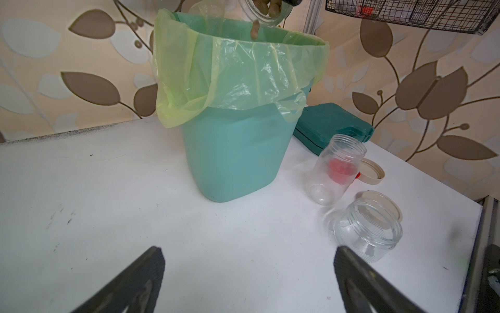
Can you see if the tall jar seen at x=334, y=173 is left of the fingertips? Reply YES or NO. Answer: NO
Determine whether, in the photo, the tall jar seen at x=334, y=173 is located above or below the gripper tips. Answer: above
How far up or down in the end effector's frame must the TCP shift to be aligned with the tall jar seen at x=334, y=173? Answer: 3.3 in down
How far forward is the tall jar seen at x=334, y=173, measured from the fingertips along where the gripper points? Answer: 8.3 in
